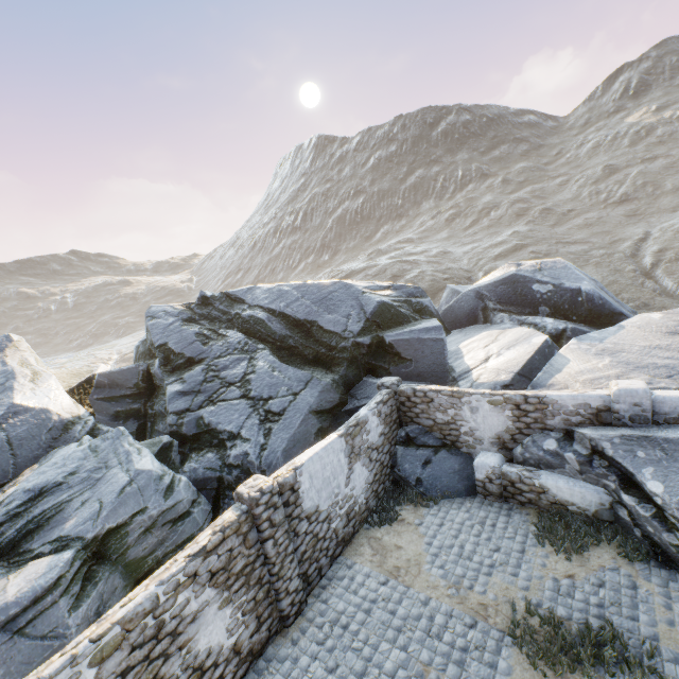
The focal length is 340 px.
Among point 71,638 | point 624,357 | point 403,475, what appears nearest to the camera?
point 71,638

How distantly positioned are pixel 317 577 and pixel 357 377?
7107 millimetres

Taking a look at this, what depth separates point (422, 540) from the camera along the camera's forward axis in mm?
8906

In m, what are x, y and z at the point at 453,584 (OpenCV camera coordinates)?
(2.55, 5.48, 7.61)

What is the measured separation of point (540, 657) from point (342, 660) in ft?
11.7

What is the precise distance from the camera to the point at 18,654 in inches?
253

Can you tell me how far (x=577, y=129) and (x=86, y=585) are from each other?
99.7 m

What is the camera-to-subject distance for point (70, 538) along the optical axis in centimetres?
790

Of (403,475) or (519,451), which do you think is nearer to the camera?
(519,451)

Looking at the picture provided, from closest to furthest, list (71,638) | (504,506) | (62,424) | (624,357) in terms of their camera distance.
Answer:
(71,638) → (504,506) → (624,357) → (62,424)

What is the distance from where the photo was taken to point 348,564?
28.3ft

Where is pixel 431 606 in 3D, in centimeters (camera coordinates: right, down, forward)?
(195, 568, 722)

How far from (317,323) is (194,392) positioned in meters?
5.63

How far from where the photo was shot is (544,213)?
47000 millimetres

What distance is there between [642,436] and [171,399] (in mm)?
14115

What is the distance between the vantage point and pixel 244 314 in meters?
15.8

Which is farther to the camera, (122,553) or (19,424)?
(19,424)

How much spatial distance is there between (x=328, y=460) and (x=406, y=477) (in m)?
3.39

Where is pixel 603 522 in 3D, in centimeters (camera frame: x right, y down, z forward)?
(638, 443, 822)

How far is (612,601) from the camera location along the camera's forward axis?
6.66 m

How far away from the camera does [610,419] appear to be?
8.46 m

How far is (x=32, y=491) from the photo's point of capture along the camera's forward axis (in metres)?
9.23

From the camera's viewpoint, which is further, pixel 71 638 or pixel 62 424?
pixel 62 424
